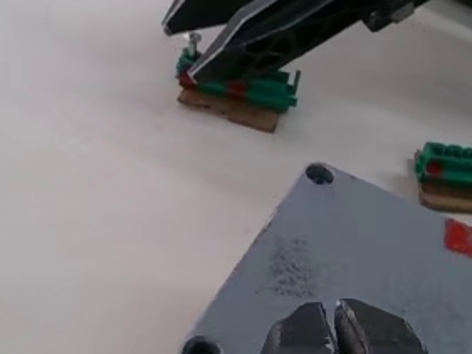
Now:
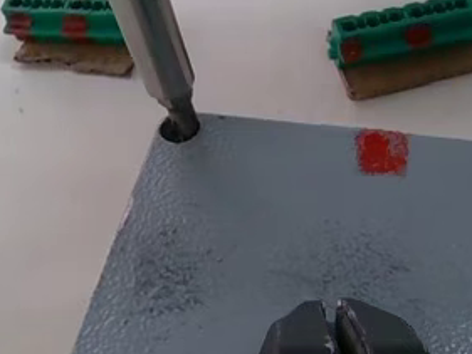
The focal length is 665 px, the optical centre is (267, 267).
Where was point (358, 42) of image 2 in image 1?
[441, 164]
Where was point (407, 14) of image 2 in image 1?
out of view
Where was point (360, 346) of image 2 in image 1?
on the gripper
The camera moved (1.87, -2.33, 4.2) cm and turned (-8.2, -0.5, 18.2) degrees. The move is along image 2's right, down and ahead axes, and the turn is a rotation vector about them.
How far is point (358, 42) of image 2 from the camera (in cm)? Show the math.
Match in image 1: (441, 164)
Lens distortion: small
Corrected for the turn = (441, 164) rotated by (8.2, 0.5, -18.2) degrees = (396, 12)
Disparity in x = 396 - 358 = 38 px
Pixels from centre = 396 - 267 = 129 px
Depth = (focal length × move right - pixels from centre × move ahead) / disparity = (665 × 1.87 - 129 × 4.2) / 38 = (1243.55 - 541.8) / 38 = 701.75 / 38 = 18.5 cm
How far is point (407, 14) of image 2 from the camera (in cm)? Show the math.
Match in image 1: out of view, so can't triangulate
Estimated depth ≈ 17.8 cm
